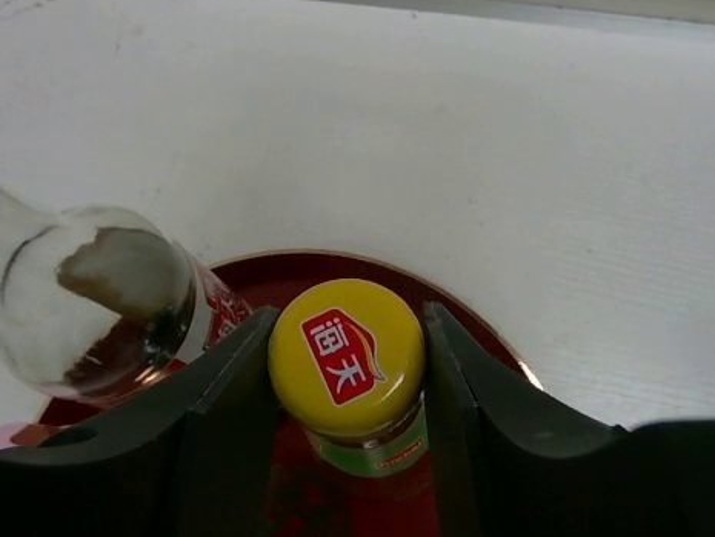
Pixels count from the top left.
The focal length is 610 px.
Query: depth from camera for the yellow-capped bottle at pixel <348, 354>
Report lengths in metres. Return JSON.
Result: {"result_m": 0.118}
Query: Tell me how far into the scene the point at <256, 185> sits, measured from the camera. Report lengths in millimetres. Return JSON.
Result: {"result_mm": 399}
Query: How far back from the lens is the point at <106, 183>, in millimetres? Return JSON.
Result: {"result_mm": 418}
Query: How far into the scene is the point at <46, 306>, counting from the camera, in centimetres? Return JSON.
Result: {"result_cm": 16.4}
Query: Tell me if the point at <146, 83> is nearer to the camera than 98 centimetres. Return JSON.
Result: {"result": true}
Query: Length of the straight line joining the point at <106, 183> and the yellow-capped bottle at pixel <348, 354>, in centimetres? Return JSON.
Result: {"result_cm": 35.4}
